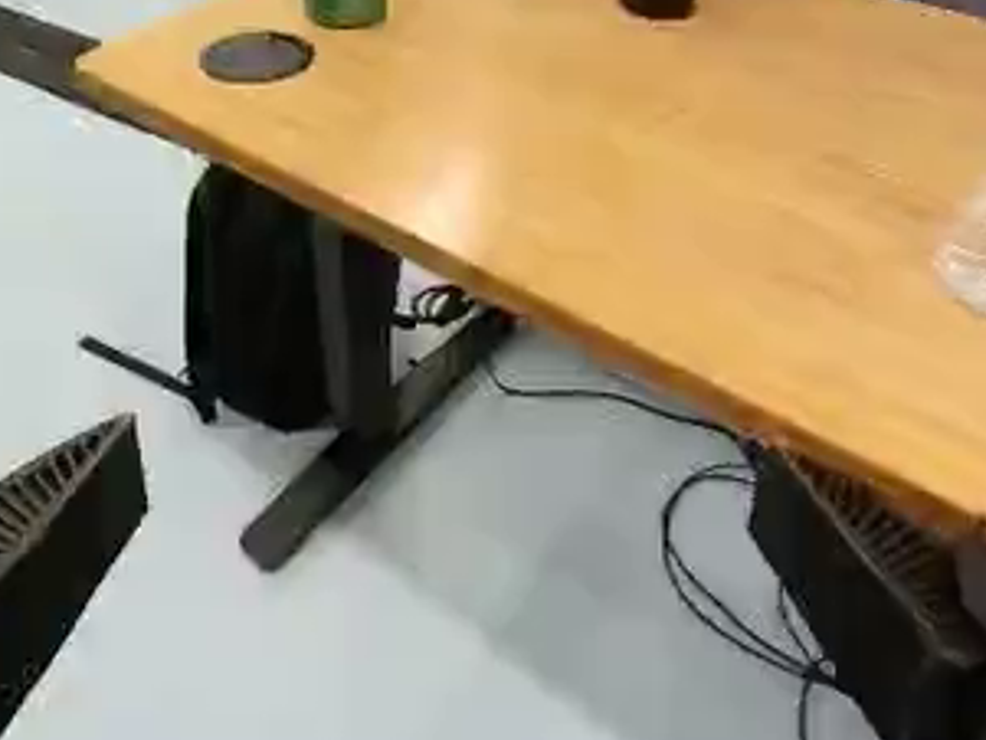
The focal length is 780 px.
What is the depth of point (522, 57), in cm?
64.2
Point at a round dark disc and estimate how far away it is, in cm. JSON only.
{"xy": [253, 57], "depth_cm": 61.9}
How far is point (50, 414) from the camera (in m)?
1.19
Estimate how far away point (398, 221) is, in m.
0.47
